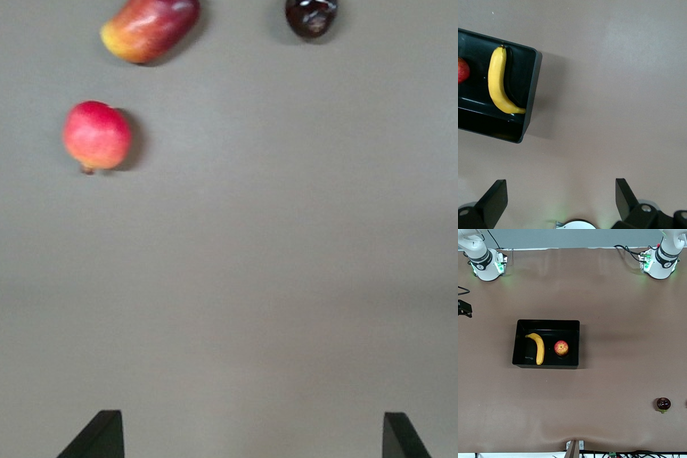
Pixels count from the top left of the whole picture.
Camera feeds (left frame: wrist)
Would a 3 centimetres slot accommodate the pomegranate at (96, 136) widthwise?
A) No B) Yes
A
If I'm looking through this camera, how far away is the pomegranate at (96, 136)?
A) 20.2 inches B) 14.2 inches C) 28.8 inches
A
